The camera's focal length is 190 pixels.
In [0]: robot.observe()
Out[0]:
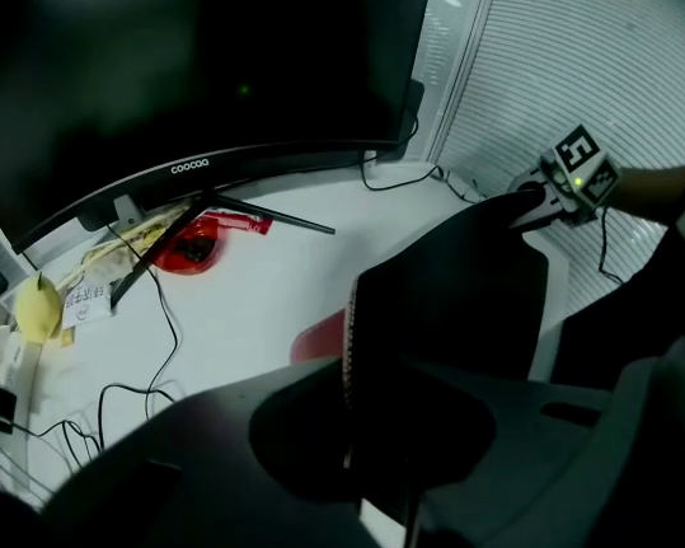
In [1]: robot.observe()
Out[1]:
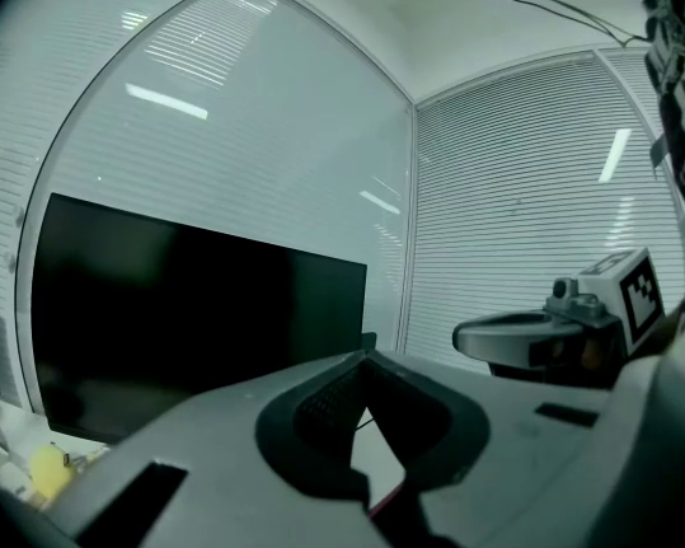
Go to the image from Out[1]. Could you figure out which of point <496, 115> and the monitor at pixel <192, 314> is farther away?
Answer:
Point <496, 115> is further away.
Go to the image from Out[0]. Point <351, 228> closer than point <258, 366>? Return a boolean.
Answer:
False
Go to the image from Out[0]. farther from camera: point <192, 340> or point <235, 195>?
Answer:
Point <235, 195> is farther.
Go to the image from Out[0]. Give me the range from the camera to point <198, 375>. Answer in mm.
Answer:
Estimated at 143 mm.
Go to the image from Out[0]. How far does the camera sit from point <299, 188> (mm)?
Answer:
About 354 mm from the camera.
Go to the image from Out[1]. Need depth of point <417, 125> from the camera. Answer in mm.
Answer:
Its depth is about 887 mm.
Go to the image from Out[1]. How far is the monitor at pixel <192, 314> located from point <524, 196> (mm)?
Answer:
The distance is about 1001 mm.
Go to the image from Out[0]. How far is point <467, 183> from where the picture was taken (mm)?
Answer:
Estimated at 548 mm.
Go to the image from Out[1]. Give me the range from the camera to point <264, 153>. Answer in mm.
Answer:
It's 459 mm away.
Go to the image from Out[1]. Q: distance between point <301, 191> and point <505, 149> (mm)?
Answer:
About 849 mm.
